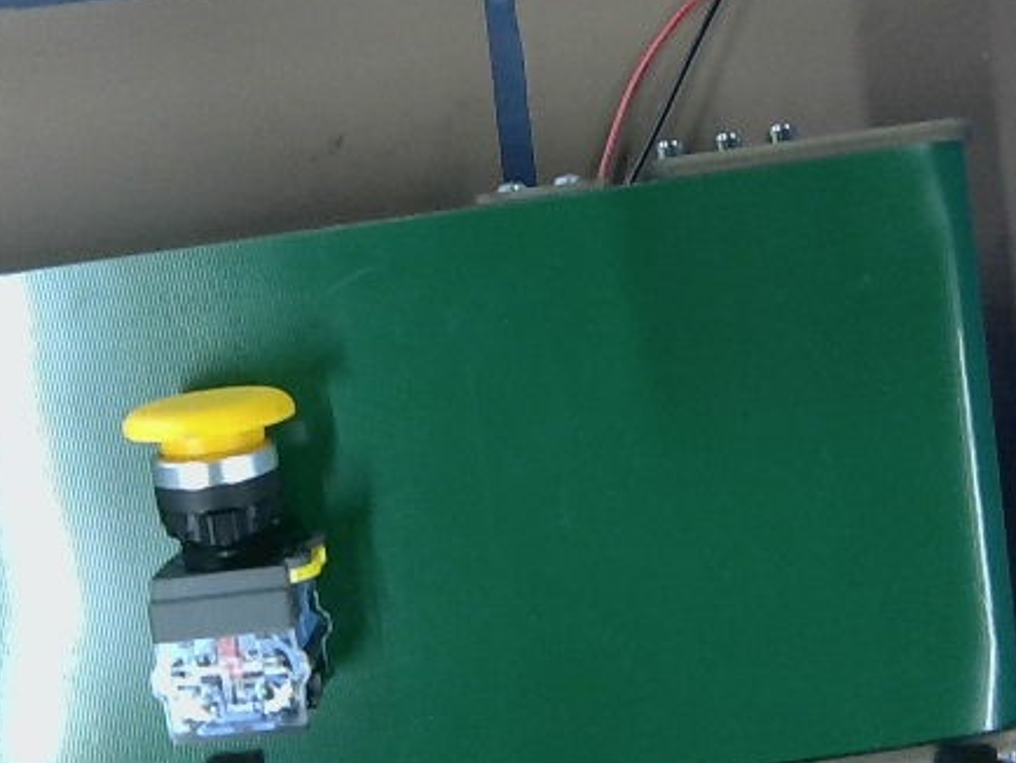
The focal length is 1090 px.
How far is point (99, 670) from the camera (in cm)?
27.7
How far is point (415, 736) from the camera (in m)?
0.278
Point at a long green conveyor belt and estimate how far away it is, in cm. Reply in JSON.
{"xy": [640, 459], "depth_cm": 27.4}
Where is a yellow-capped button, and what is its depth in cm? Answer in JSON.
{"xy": [214, 424], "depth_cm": 25.8}
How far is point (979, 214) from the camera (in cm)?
34.0
